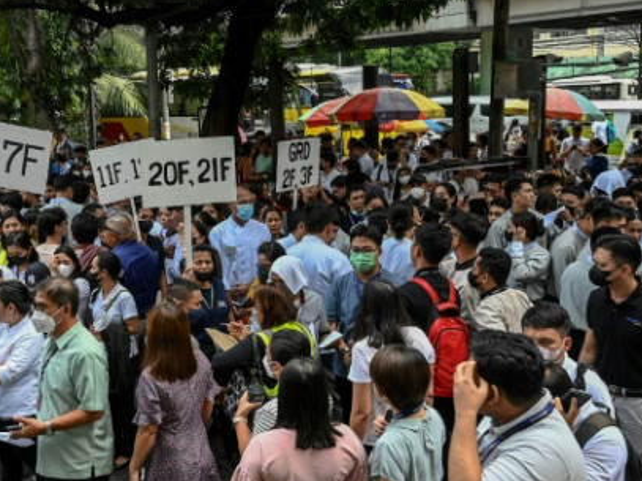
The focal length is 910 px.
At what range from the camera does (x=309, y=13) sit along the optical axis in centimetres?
1343

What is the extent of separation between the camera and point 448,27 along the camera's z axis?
84.9 feet

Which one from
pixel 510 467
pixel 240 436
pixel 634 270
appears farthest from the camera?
pixel 634 270

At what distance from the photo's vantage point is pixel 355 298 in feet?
21.3

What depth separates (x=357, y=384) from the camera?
4.80 metres

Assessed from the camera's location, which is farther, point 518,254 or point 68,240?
point 68,240

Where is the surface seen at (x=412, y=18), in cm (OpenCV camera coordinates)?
(139, -339, 1417)

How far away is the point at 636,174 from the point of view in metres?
12.2

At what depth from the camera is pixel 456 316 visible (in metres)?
5.56

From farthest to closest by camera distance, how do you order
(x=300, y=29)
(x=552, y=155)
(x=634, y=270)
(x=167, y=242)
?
(x=552, y=155) → (x=300, y=29) → (x=167, y=242) → (x=634, y=270)

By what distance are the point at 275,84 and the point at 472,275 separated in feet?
31.6

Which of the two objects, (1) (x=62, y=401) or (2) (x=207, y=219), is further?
(2) (x=207, y=219)

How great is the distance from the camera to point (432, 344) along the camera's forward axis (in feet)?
17.6

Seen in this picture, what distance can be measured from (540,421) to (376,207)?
6831mm

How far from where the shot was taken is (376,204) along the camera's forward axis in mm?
10098

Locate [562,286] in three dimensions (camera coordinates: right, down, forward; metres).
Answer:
(1.71, 0.33, 6.52)

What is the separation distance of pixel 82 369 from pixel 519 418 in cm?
255

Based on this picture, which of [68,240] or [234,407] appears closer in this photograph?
[234,407]

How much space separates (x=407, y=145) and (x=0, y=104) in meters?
11.1

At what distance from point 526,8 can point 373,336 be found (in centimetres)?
2154

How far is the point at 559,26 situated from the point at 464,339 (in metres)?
22.7

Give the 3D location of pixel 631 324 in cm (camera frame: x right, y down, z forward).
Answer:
(173, 47, 514)

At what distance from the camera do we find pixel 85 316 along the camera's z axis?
664 centimetres
